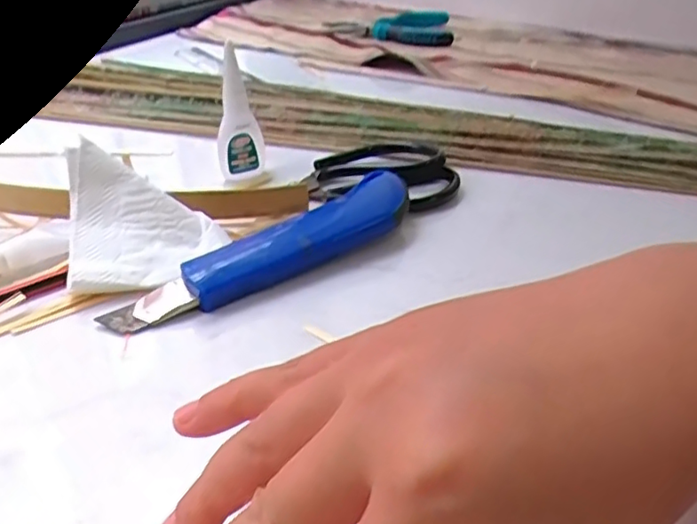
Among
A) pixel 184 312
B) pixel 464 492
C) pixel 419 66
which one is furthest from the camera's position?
pixel 419 66

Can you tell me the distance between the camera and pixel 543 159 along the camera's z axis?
41.9cm

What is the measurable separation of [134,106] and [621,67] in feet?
1.463

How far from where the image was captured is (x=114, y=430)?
238 mm

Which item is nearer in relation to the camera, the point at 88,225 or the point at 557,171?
the point at 88,225

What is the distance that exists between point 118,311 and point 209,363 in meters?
0.059

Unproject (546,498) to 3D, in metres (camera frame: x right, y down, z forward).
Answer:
(0.041, 0.049, 0.126)

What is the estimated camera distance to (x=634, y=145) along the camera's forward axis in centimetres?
39.6

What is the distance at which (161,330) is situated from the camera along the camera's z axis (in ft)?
0.933

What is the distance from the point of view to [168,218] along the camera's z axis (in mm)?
330

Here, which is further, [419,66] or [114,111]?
[419,66]

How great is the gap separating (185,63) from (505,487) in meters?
0.587

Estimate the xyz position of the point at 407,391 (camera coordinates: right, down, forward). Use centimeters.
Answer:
(1.3, 2.9, 13.6)

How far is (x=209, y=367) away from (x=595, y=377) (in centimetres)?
17.3

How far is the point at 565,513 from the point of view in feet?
0.423

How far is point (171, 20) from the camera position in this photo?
708 millimetres

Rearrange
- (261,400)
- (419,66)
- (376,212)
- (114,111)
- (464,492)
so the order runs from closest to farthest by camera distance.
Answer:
(464,492) → (261,400) → (376,212) → (114,111) → (419,66)

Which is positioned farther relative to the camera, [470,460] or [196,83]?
[196,83]

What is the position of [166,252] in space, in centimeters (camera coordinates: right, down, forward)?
(-9.5, -0.5, 32.0)

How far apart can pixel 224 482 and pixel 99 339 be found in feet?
0.453

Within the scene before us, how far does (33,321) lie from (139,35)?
49.5cm

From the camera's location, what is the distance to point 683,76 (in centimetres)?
53.7

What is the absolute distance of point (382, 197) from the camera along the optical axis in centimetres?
34.3
